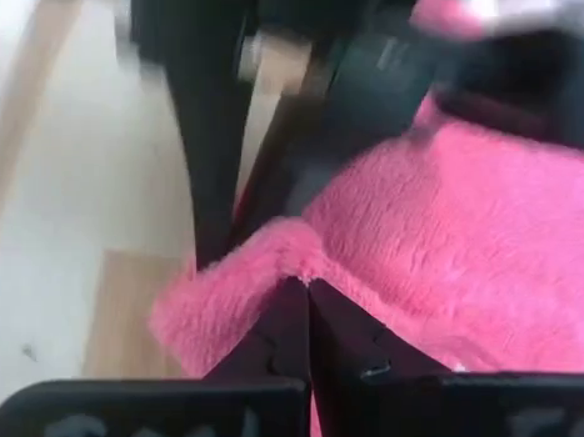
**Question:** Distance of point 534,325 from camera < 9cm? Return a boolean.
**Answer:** false

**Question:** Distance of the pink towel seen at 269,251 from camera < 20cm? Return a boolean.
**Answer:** true

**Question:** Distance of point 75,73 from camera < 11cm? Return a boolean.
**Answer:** false

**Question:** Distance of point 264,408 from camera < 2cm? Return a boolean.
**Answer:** false

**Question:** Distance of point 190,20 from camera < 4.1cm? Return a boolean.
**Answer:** false

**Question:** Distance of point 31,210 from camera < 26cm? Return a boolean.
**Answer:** true

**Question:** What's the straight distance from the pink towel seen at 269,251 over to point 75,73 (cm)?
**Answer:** About 10.0cm.

